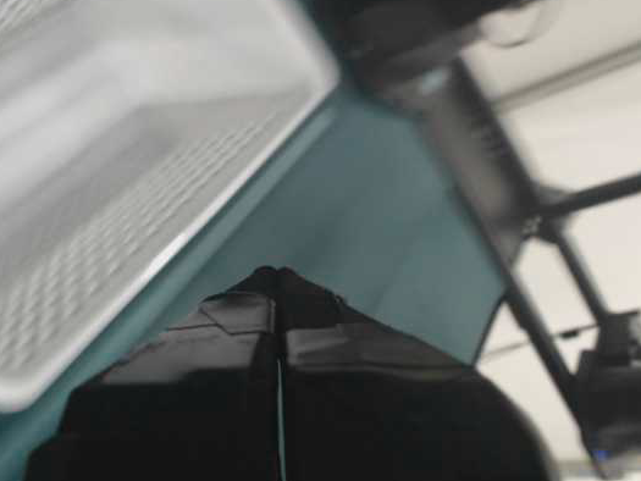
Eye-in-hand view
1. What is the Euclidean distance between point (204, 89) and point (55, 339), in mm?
251
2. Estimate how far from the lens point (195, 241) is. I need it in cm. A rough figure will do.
51
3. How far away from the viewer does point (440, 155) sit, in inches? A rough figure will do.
31
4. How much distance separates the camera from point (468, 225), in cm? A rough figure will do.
82
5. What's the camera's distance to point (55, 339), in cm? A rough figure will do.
31
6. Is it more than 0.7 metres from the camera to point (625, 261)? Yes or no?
yes
